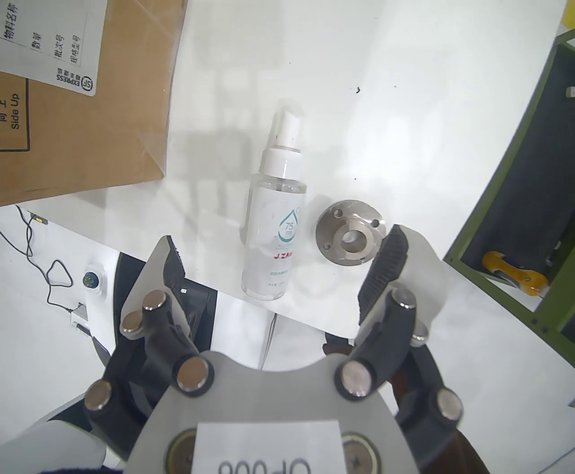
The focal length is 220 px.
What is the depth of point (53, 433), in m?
0.344
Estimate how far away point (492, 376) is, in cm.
88.4
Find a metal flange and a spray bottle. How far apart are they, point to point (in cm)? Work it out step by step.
Metal flange: pixel (350, 233), depth ≈ 16.8 cm
Spray bottle: pixel (274, 223), depth ≈ 15.2 cm
Difference in the image plane ≈ 6.0 cm
Depth difference = 16.8 − 15.2 = 1.6 cm
Straight-line distance = √(difference in the image plane² + depth difference²) = √(6.0² + 1.6²) = 6.2 cm
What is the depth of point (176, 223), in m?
0.210
